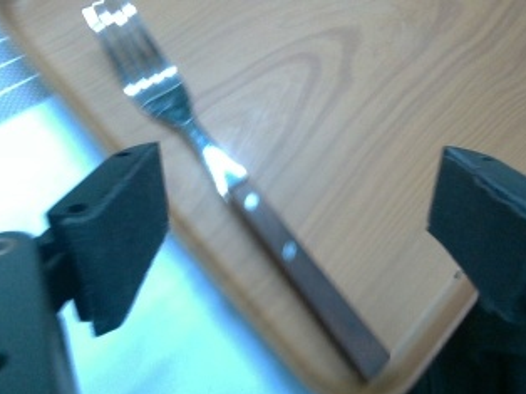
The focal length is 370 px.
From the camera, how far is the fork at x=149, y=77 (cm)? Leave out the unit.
17.7

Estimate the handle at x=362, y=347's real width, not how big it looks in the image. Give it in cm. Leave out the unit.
1.4

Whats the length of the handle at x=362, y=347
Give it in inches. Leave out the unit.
3.9

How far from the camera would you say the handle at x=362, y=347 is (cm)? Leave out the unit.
15.6

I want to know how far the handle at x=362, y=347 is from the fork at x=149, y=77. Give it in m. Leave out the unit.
0.159

